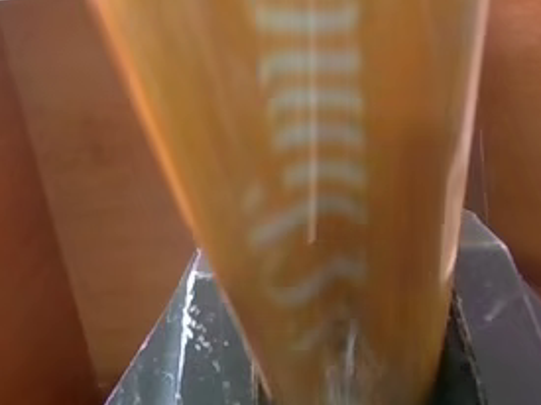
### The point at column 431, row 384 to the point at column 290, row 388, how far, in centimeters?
1.3 centimeters

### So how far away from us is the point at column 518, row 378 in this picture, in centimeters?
6.5 centimeters

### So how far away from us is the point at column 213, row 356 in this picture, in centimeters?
6.8 centimeters

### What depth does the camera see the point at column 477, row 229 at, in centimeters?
8.0 centimeters

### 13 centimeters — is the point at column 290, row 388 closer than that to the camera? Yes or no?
yes

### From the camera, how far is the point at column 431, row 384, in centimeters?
6.6 centimeters

